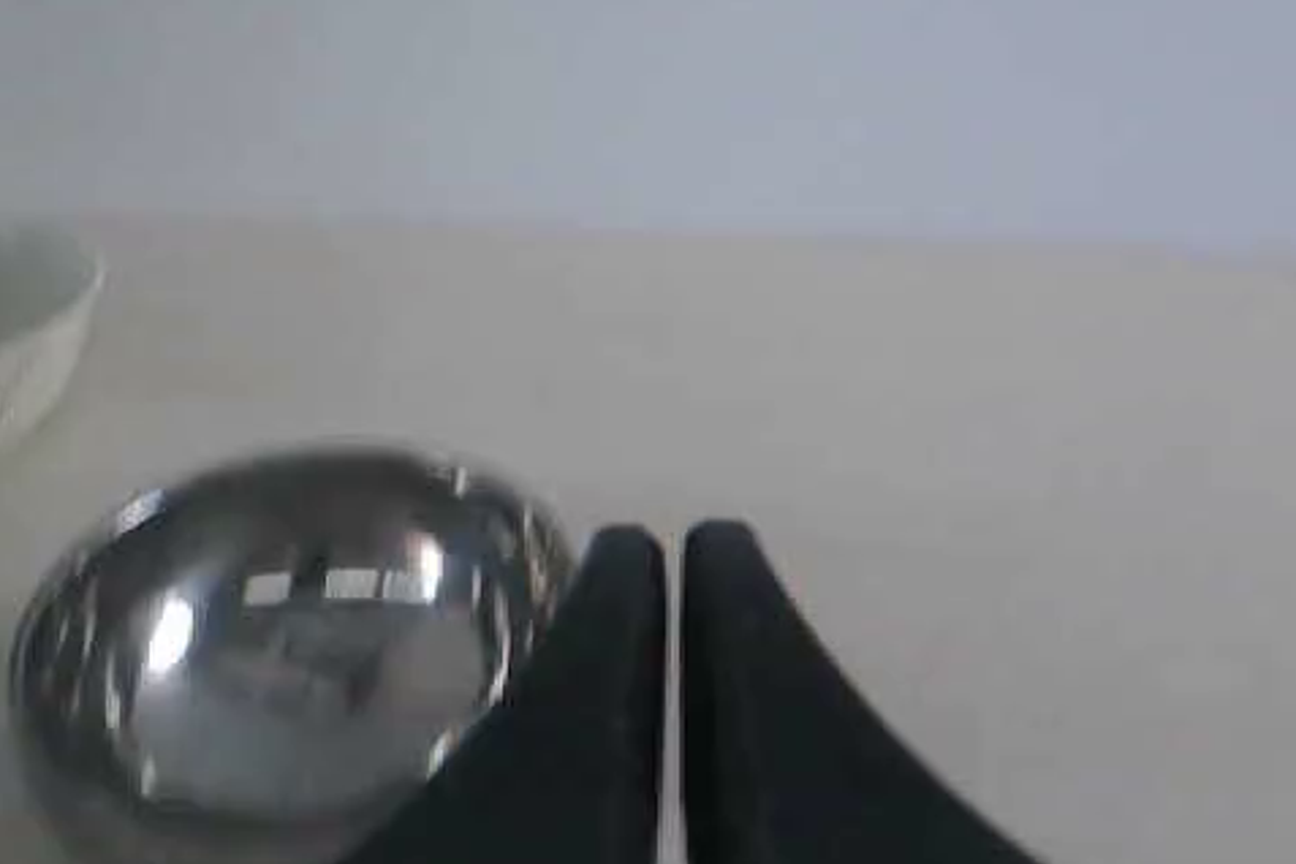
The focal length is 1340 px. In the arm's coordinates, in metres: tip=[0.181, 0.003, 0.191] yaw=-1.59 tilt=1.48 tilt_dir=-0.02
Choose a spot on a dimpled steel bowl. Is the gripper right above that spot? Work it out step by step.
Dimpled steel bowl: pixel (289, 648)
Where the gripper would land: below the image
Error right in the image ~ -0.096 m
Error up in the image ~ 0.189 m
Image right, in the arm's axes = (cos(yaw), sin(yaw)) = (cos(-1.59), sin(-1.59)) = (-0.019, -1.000)
Image up, in the arm's axes = (-sin(yaw), cos(yaw)) = (1.000, -0.019)
Move = error right * image right + error up * image up = -0.096 * (-0.019, -1.000) + 0.189 * (1.000, -0.019) = (0.191, 0.092) m
Target = tip + move = (0.181, 0.003) + (0.191, 0.092) = (0.372, 0.095) m
Length of the move = sqrt(0.191**2 + 0.092**2) = 0.212 m
Lined up (within 0.02 m)? 0.212 >= 0.02, so no
